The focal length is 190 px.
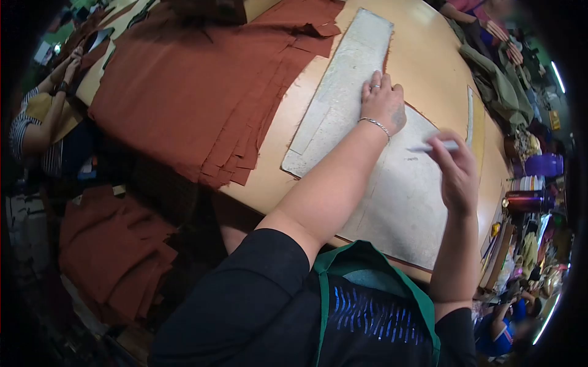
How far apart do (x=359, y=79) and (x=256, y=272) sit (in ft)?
1.117

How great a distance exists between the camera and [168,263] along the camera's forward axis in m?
0.391

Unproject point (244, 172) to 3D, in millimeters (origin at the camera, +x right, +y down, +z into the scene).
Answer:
(-73, -23, 282)

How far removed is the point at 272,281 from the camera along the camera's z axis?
15.3 centimetres

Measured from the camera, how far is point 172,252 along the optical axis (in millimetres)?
430

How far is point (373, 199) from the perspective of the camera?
0.290 metres

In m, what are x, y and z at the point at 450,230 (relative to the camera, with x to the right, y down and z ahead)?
(0.216, 0.059, 0.183)

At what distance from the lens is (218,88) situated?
0.883 feet

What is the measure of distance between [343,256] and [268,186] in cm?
16.1

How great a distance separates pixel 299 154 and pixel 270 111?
85 millimetres

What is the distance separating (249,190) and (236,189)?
0.067 ft

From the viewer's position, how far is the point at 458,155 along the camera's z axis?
145 mm

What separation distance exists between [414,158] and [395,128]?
0.313 feet

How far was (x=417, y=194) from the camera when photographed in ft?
0.965

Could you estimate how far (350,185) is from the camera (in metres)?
0.228

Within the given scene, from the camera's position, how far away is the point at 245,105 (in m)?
0.275

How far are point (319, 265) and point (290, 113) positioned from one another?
23.1cm

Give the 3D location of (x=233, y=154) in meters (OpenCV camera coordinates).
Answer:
(-0.089, -0.049, 0.276)
